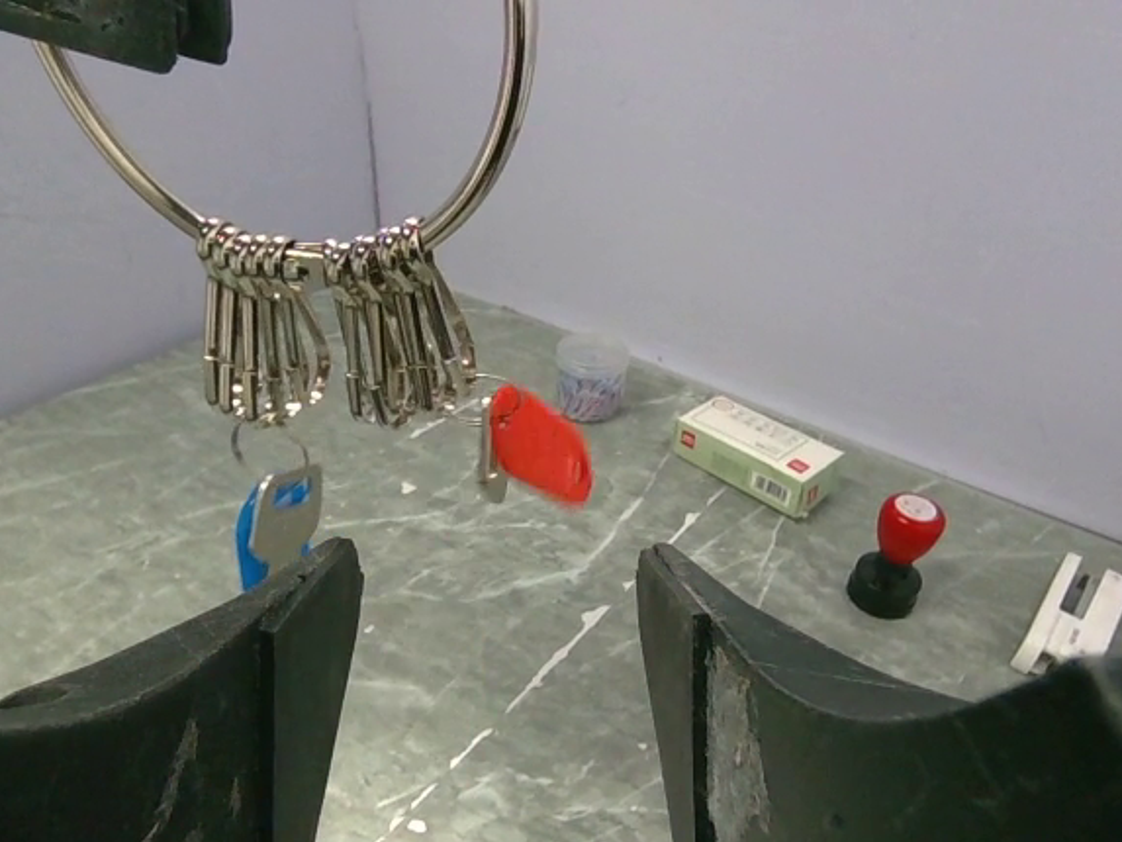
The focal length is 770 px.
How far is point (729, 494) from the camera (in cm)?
57.3
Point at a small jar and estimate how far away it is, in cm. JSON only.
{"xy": [594, 363], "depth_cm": 62.5}
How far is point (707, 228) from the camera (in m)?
0.655
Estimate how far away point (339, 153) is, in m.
0.832
